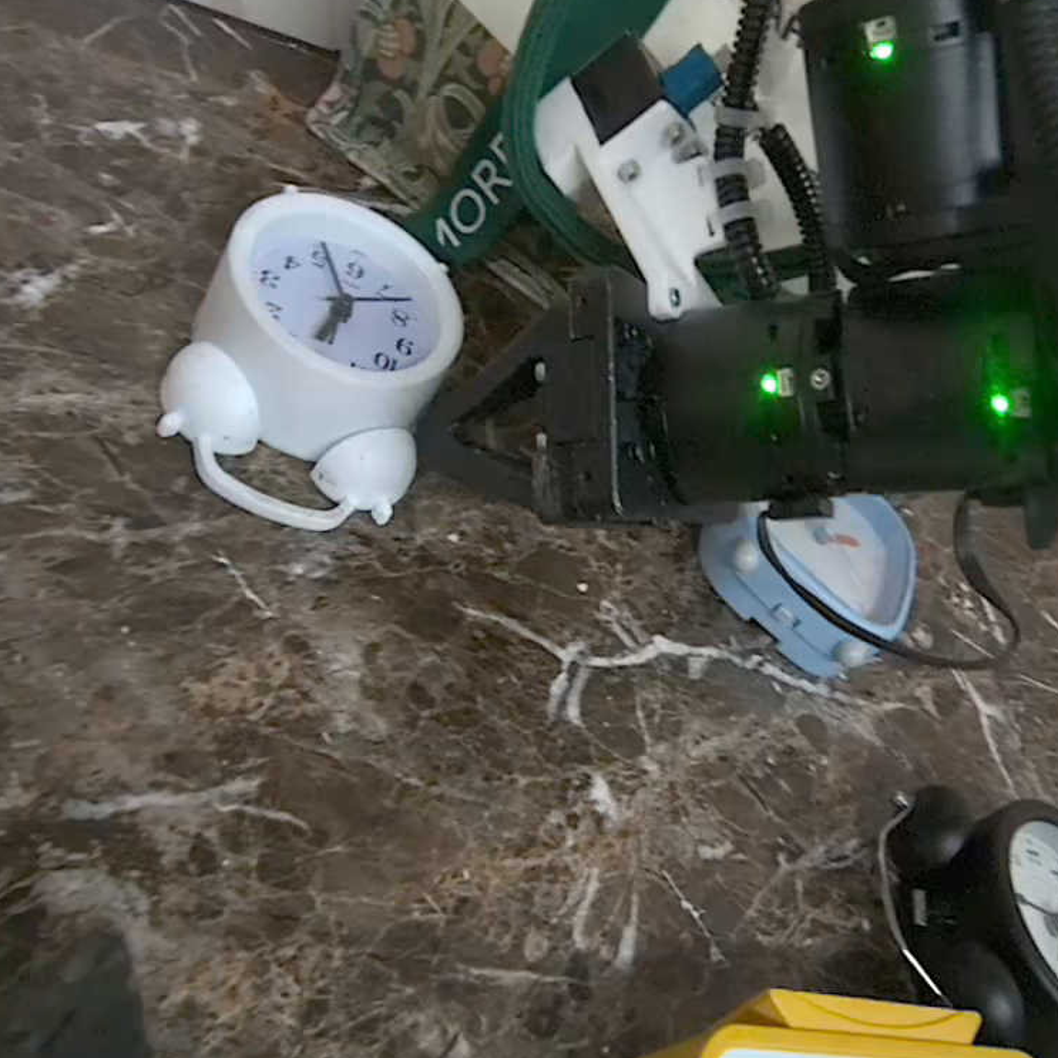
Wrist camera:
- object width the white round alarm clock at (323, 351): 8cm
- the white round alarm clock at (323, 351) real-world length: 11cm
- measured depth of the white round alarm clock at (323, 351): 33cm
